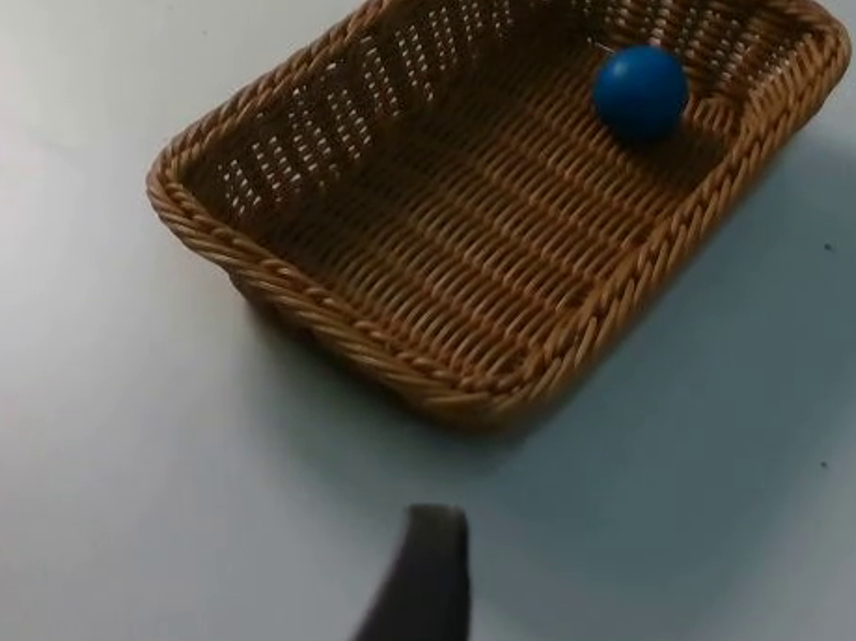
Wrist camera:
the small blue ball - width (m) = 0.04
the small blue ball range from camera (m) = 0.54
